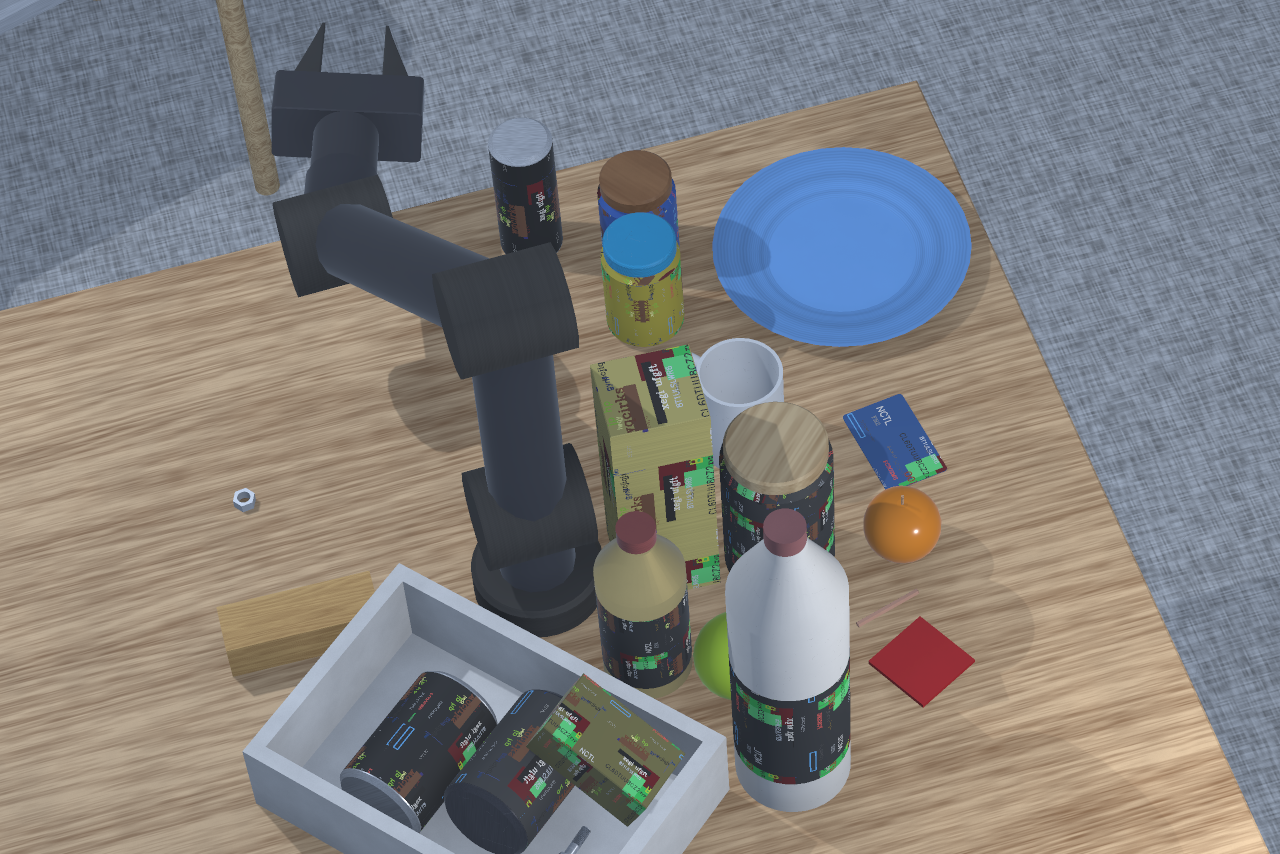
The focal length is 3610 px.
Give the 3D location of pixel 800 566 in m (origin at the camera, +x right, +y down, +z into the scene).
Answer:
(0.112, 0.097, 2.514)

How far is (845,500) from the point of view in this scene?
2892mm

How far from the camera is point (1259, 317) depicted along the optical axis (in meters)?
3.874

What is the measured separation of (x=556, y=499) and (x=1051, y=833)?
0.448 m

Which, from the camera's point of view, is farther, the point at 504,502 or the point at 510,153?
the point at 510,153

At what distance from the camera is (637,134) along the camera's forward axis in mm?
4077

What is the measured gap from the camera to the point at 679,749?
8.762 ft

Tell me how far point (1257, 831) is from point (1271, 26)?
164.3cm

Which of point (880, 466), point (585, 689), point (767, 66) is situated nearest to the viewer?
point (585, 689)

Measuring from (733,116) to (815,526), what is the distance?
138.3 centimetres

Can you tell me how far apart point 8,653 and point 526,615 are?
1.354 ft

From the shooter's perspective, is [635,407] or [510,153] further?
[510,153]

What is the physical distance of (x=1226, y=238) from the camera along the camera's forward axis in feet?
12.934

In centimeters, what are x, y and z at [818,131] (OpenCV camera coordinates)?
(15.5, -25.6, 312.9)

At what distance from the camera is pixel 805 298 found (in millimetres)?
3014

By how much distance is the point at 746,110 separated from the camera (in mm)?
4090

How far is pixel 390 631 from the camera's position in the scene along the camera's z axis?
110.12 inches
